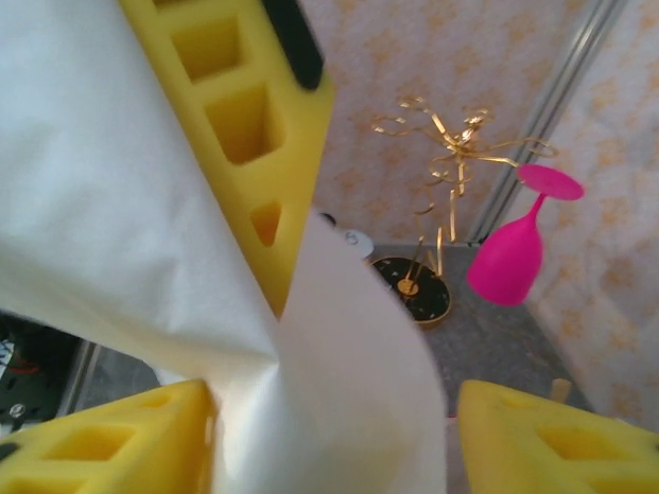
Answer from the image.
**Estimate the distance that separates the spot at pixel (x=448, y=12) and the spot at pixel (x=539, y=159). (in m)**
0.334

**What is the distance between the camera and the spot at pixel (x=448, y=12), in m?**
0.618

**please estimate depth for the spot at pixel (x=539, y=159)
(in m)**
0.782

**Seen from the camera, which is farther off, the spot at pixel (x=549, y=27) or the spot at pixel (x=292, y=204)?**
spot at pixel (x=549, y=27)

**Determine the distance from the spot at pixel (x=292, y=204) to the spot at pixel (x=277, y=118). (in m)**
0.014

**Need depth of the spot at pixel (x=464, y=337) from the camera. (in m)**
0.676

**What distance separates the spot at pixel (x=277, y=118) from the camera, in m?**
0.064

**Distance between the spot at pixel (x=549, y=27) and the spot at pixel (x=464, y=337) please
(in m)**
0.518

